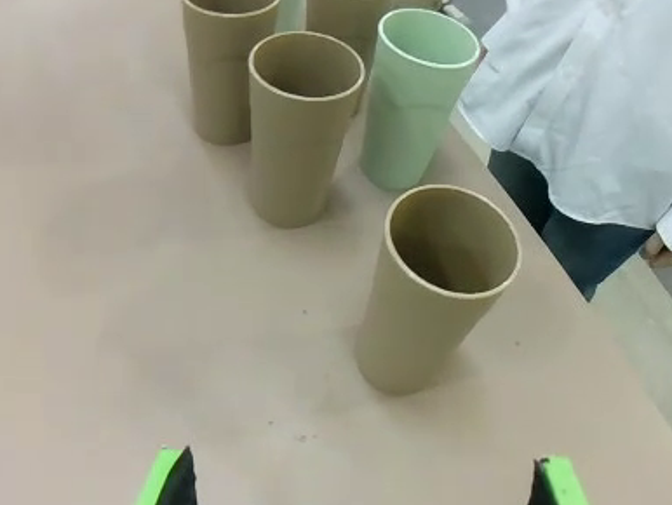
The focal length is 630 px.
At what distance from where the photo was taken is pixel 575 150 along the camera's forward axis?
0.76m

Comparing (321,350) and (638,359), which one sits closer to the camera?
(321,350)

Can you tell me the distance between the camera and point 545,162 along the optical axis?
32.47 inches

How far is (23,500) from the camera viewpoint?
1.268 feet

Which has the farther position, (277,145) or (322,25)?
(322,25)

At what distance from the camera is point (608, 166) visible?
2.388ft

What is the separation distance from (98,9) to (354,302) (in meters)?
0.53

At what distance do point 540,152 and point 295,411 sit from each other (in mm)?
542

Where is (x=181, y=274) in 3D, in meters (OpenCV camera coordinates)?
(-0.131, 0.018, 0.521)

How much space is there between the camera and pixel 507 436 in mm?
474

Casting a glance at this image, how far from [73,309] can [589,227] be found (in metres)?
0.69

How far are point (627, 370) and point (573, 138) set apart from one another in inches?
13.76

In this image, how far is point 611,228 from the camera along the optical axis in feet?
2.69

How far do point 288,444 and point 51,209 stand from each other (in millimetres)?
310

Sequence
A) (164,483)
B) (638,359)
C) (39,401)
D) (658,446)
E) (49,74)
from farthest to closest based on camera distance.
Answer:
(638,359)
(49,74)
(658,446)
(39,401)
(164,483)

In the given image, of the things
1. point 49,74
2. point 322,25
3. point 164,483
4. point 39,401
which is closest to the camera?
point 164,483

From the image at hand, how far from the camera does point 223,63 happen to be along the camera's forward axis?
20.77 inches

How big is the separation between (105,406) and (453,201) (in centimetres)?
29.7

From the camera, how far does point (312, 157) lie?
49.0 cm

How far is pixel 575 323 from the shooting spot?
551 millimetres

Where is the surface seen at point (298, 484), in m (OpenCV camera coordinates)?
(-0.027, 0.168, 0.429)

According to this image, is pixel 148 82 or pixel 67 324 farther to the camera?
pixel 148 82

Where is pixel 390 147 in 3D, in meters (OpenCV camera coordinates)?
(0.051, -0.098, 0.573)
